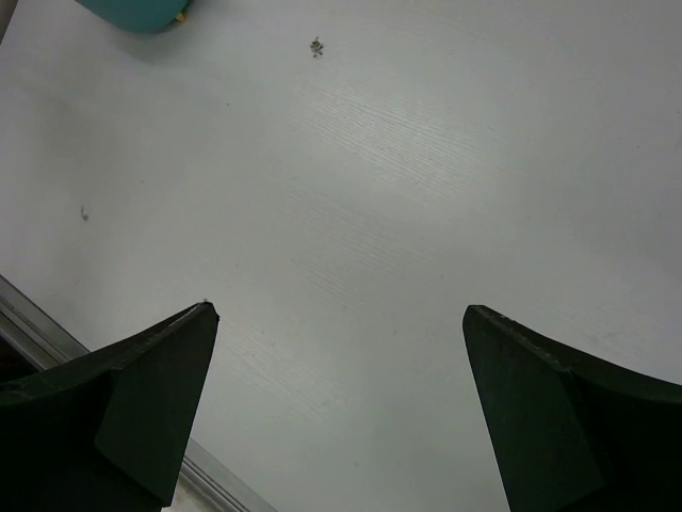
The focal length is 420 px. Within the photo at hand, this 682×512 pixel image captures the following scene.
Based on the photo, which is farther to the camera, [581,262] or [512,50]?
[512,50]

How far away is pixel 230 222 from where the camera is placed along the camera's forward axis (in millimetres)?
457

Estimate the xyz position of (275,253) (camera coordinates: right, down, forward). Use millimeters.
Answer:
(-64, -1, 437)

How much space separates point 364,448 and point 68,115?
550mm

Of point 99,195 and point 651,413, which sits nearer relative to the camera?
point 651,413

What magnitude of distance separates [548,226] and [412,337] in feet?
0.499

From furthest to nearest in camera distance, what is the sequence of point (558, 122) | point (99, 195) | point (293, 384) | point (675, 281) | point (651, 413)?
point (99, 195)
point (293, 384)
point (558, 122)
point (675, 281)
point (651, 413)

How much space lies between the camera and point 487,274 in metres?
0.369

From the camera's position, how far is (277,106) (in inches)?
17.61

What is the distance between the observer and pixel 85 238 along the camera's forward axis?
0.525 metres

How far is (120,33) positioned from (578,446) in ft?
2.084

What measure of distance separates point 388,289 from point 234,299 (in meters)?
0.167

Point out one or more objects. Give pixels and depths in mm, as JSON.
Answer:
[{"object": "metal rail", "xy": [64, 347], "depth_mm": 526}]

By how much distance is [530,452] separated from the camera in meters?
0.095

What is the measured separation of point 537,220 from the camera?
0.359m

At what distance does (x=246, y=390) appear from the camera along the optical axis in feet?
1.439

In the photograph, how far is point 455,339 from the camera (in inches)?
14.74

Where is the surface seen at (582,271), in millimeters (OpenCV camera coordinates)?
(203, 14, 345)
